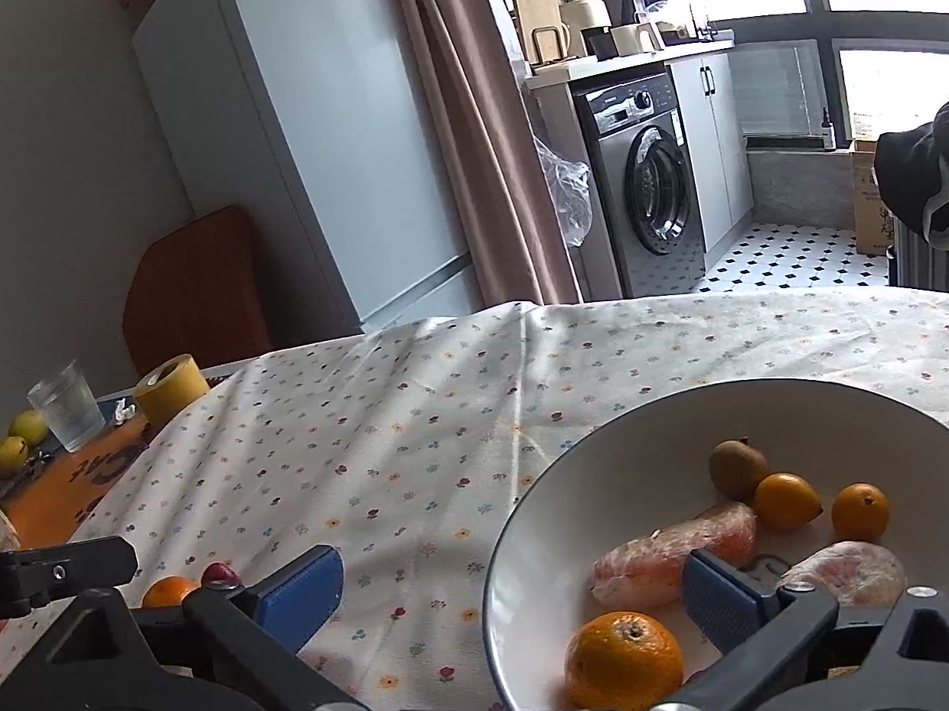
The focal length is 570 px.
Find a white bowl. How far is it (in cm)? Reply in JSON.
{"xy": [647, 440], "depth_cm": 26.0}
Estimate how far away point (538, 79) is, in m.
1.354
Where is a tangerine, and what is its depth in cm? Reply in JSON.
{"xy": [624, 658], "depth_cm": 16.6}
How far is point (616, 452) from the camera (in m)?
0.258
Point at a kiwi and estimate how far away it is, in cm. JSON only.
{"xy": [738, 469], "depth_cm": 23.5}
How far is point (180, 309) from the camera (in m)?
1.087
